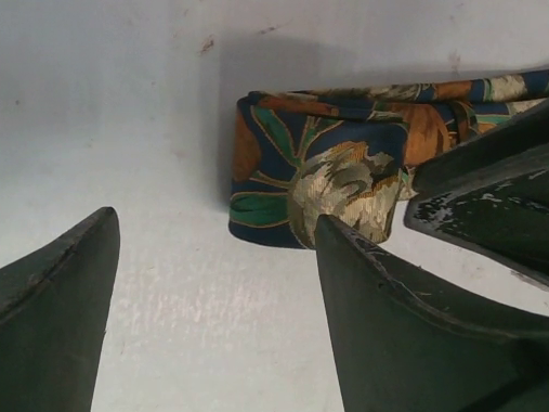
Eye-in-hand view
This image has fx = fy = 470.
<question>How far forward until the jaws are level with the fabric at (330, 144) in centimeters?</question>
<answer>3.2 cm</answer>
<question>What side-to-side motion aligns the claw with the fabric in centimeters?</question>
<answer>right 4.2 cm</answer>
